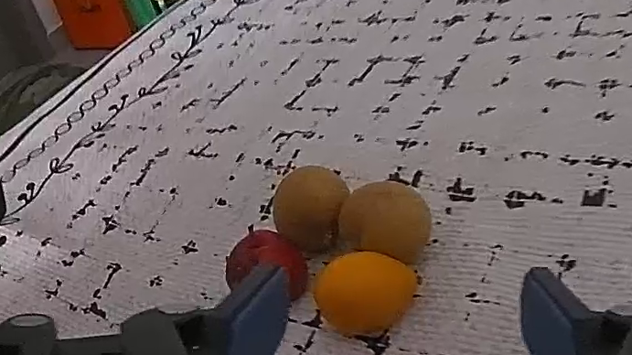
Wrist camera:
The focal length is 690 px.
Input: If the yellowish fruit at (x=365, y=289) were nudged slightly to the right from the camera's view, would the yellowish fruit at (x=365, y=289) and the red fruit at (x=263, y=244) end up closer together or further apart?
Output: further apart
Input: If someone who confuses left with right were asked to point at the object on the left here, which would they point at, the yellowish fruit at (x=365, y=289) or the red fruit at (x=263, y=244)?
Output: the yellowish fruit
